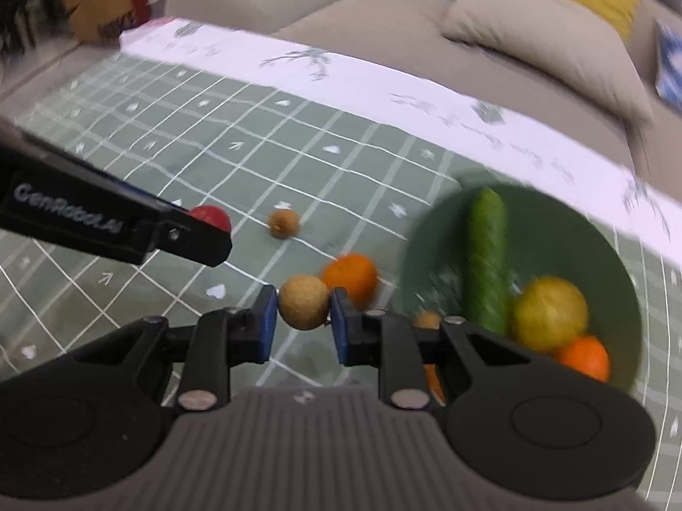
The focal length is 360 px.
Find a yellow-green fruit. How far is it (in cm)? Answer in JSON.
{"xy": [550, 314], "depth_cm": 20.2}
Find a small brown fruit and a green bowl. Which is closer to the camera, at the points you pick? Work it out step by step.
Small brown fruit: at (284, 223), depth ~ 30.3 cm
Green bowl: at (436, 232), depth ~ 24.9 cm
Depths: 24.9 < 30.3
Closer: green bowl
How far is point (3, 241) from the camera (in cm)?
29.9
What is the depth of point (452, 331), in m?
0.085
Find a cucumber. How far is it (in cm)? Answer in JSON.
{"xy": [487, 256], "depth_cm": 22.4}
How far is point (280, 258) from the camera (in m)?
0.301
